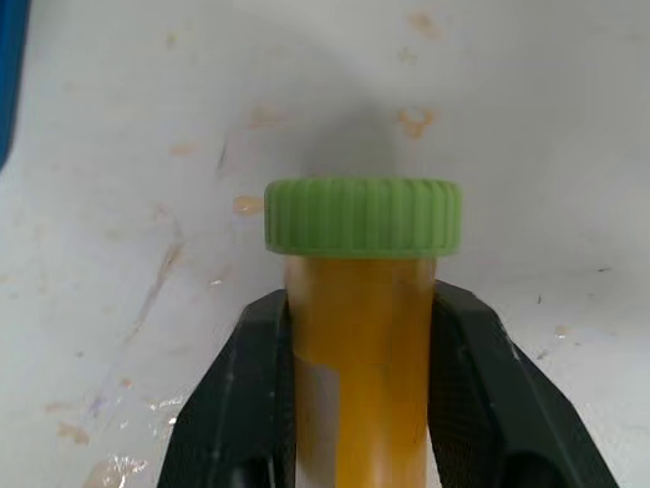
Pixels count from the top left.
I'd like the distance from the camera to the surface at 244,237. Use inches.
4.3
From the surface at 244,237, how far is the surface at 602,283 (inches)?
3.0
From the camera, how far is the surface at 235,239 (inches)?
4.3
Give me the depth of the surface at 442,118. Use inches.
4.0
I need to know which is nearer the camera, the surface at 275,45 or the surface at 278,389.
surface at 278,389
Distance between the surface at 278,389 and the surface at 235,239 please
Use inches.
2.0
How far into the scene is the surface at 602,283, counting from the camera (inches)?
4.1
